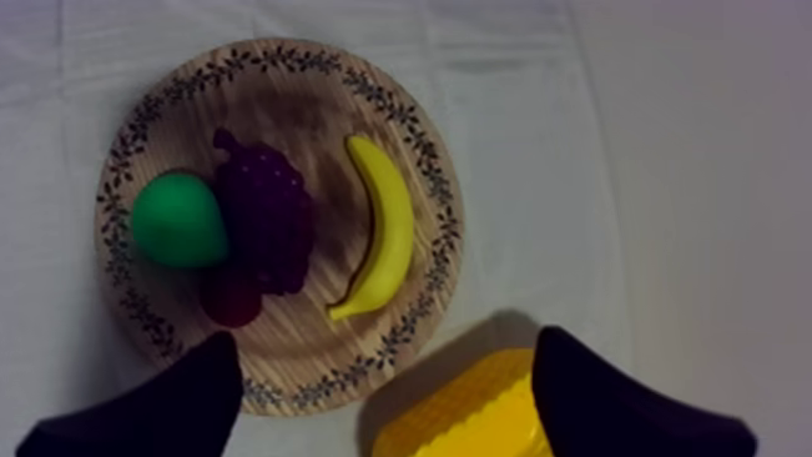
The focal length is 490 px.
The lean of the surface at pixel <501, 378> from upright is 8 deg.
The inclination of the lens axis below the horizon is 65 deg.
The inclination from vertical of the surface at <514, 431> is 89 deg.
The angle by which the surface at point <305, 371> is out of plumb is 82 deg.
